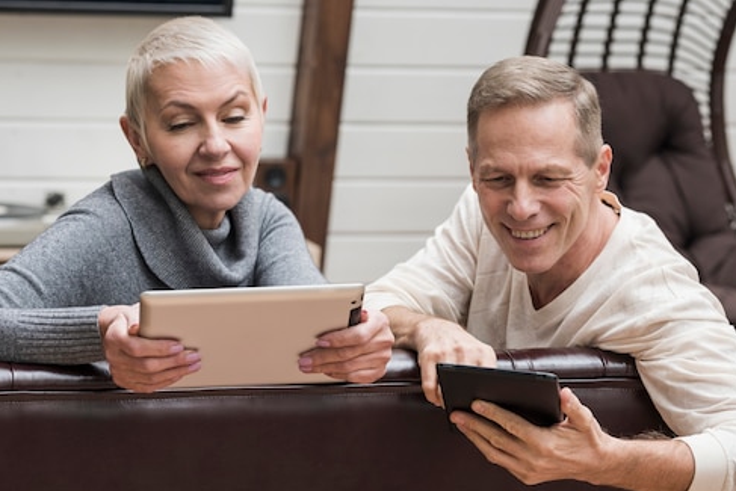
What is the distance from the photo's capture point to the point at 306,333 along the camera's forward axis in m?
1.88

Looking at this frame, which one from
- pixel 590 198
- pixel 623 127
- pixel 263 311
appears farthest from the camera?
pixel 623 127

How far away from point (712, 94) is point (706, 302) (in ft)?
7.41

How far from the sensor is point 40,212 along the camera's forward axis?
3.95 m

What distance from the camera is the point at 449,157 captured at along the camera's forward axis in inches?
176

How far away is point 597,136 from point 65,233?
81 centimetres

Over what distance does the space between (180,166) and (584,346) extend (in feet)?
2.20

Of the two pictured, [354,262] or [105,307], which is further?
[354,262]

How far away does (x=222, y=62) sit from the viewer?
2.23 metres

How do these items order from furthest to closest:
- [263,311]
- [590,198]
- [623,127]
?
[623,127], [590,198], [263,311]

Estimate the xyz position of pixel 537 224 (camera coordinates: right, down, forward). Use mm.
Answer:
(248, -31, 2139)

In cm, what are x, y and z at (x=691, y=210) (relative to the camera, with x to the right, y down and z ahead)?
(88, -9, 395)

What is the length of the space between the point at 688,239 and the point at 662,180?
19cm

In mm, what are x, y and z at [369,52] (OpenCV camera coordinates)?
(4, -568, 4278)

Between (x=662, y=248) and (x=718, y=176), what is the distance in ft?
6.41

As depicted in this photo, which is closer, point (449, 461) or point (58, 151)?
point (449, 461)

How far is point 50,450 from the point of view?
6.11 ft

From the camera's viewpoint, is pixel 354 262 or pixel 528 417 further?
pixel 354 262

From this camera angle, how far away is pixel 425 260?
2.48 metres

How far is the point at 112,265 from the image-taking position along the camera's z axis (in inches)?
87.2

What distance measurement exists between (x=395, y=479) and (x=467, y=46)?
2548mm

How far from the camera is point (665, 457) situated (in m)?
1.94

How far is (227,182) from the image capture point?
226 cm
